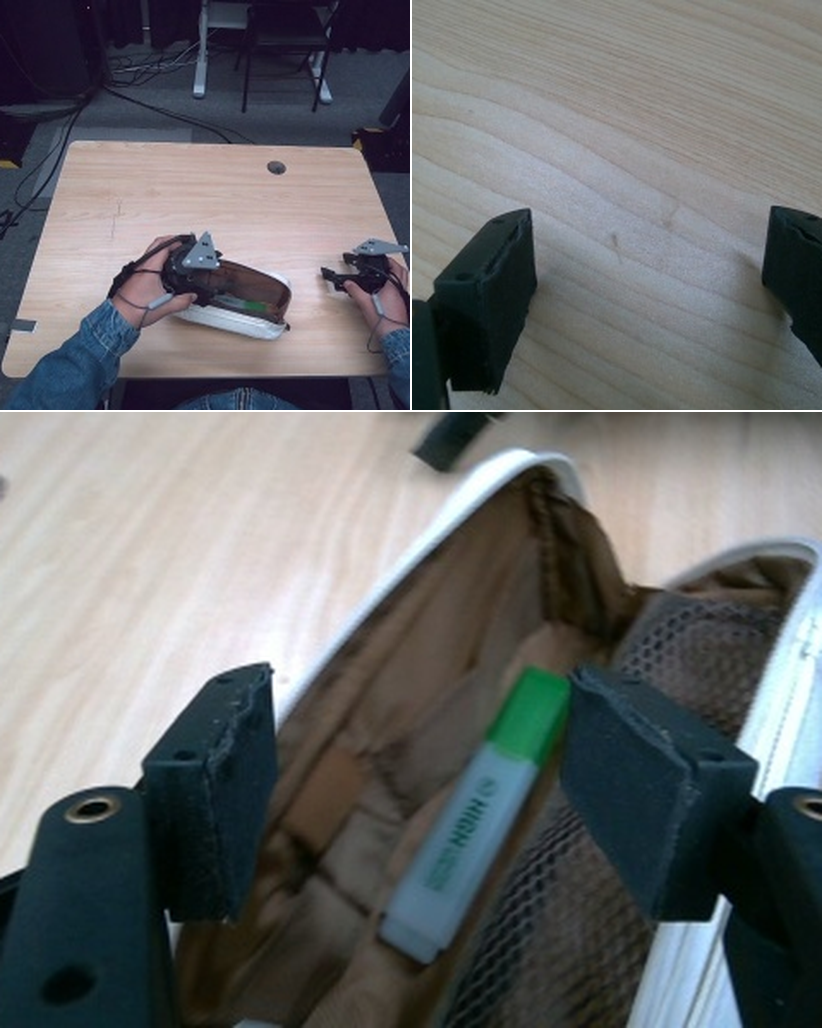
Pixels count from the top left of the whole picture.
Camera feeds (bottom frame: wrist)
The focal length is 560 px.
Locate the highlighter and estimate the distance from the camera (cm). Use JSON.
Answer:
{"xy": [476, 815], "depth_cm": 19.9}

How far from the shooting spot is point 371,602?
0.136 metres

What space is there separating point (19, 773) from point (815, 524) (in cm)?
39.6

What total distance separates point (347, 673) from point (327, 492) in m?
0.224

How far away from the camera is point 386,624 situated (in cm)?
14.5

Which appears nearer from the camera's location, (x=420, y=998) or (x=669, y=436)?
(x=420, y=998)

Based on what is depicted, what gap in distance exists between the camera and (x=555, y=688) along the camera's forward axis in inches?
8.62

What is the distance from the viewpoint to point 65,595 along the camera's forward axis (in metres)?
0.307

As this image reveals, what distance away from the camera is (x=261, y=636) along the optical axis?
27.7 cm

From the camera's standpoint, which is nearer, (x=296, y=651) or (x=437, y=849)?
(x=437, y=849)

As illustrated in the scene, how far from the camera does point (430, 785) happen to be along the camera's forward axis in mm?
196

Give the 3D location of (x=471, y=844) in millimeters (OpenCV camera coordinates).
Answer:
(21, 43, 195)

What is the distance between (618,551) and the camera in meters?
0.277

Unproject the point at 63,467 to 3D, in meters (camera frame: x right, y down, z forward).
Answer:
(-0.238, -0.173, 0.367)

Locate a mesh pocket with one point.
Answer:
(567, 915)

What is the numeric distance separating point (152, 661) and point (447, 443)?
0.192 metres

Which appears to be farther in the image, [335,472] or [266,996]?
[335,472]

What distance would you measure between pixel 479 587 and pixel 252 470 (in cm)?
23.0

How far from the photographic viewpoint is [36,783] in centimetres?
24.9
